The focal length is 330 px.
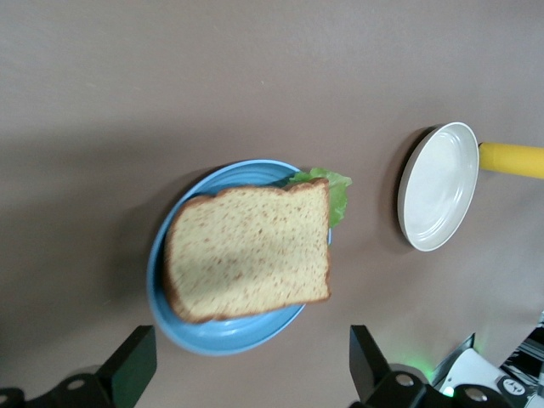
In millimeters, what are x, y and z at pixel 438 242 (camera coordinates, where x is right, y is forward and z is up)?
(264, 529, -56)

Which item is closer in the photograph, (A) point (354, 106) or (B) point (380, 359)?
(B) point (380, 359)

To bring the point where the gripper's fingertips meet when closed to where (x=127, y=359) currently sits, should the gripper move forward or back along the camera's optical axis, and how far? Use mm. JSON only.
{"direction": "back", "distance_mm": 44}

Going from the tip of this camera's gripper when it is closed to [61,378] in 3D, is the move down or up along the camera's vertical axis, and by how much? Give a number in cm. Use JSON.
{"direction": "down", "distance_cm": 7.8}

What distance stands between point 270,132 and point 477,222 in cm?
53.4

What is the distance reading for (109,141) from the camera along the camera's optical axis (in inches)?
9.54

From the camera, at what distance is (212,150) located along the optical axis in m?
0.292

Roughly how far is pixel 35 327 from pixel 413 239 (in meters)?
0.467

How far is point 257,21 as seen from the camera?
28.3 centimetres

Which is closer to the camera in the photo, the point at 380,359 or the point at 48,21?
the point at 380,359

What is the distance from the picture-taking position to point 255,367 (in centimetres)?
39.6

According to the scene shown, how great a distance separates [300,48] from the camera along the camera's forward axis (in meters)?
0.315

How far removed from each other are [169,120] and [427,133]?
0.373 meters

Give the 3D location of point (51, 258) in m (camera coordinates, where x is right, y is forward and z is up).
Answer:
(-0.164, 0.240, -0.038)

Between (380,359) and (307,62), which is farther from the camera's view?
(307,62)

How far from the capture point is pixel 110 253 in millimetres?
264

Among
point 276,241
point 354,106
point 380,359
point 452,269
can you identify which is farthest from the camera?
point 452,269

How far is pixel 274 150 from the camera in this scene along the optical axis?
329mm

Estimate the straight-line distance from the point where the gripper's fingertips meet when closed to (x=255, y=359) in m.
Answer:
0.257

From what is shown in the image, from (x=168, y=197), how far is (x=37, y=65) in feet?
0.411

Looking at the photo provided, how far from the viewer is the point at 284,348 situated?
417mm

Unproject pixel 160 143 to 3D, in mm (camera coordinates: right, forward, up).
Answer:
(-92, 264, 52)

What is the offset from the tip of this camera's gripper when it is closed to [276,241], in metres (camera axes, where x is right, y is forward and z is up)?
(0.012, 0.149, 0.030)

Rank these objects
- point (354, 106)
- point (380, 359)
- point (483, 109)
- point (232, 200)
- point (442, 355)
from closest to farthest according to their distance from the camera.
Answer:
point (380, 359)
point (232, 200)
point (354, 106)
point (483, 109)
point (442, 355)

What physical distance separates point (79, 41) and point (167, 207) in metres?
0.134

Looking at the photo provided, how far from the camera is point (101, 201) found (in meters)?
0.250

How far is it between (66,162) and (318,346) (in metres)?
0.380
